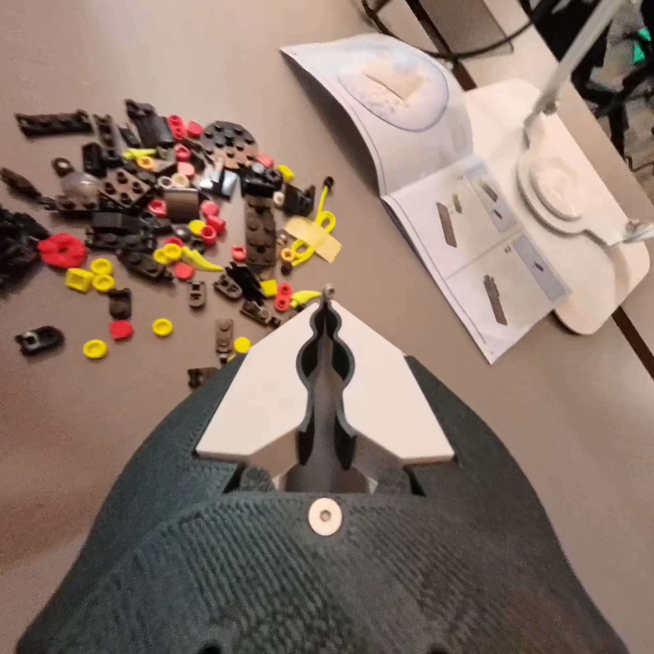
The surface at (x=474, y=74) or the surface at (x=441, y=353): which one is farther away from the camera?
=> surface at (x=474, y=74)
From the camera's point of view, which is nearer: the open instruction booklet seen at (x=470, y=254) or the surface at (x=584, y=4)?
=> open instruction booklet seen at (x=470, y=254)
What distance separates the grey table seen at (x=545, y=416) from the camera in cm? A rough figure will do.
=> 19
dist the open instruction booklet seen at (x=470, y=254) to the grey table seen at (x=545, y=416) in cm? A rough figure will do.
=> 12
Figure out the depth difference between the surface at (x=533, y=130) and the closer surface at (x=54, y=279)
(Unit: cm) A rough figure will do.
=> 13
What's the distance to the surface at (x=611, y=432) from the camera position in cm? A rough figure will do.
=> 21
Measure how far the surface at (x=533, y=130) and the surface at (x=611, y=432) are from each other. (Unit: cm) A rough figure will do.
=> 26
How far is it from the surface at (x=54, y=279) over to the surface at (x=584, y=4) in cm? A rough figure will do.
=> 206
